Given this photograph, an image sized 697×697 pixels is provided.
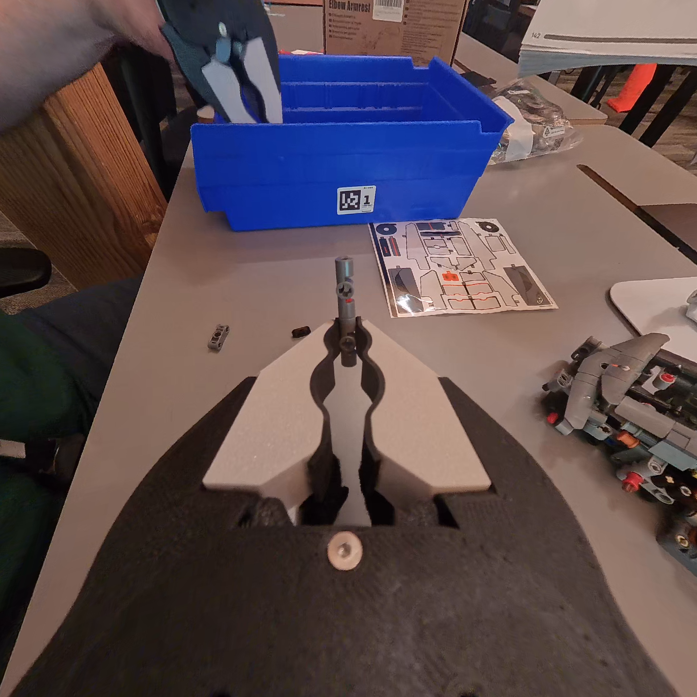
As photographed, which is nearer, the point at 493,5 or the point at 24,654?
the point at 24,654

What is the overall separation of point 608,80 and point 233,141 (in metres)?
2.297

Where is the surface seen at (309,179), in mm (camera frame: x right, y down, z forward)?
(-37, -162, 280)

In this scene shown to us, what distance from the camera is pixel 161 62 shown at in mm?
904

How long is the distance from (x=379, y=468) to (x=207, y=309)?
237 mm

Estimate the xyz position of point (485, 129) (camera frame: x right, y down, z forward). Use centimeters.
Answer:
(13.9, -22.3, 29.7)

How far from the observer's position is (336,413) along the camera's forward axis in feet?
0.685

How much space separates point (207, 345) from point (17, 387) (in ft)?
0.374

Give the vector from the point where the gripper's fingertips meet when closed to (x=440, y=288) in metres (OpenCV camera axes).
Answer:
(0.089, -0.044, 0.132)

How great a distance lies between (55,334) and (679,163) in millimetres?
3714

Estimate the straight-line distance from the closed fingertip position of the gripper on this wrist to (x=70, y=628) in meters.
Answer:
0.130

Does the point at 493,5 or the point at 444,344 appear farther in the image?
the point at 493,5

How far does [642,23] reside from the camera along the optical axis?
0.541 ft

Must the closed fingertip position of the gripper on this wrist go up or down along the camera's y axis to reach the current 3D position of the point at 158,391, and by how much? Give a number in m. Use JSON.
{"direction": "down", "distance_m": 0.046}

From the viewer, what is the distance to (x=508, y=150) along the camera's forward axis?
0.414 m

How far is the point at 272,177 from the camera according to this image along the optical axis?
0.893 feet

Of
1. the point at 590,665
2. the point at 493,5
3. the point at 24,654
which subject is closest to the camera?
the point at 590,665

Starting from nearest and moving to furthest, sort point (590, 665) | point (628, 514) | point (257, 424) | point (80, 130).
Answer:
point (590, 665)
point (257, 424)
point (628, 514)
point (80, 130)

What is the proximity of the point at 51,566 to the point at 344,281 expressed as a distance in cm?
21.2

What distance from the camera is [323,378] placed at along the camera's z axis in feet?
0.325

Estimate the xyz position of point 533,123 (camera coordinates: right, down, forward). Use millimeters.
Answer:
(266, -322, 419)

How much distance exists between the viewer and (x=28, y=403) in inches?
7.50

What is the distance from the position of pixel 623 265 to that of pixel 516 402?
0.784ft

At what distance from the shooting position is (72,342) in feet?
0.983

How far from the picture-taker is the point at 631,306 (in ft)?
0.911

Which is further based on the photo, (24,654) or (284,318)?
(284,318)

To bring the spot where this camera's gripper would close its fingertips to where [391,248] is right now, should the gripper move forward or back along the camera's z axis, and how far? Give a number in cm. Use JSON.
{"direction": "forward", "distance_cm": 16.2}
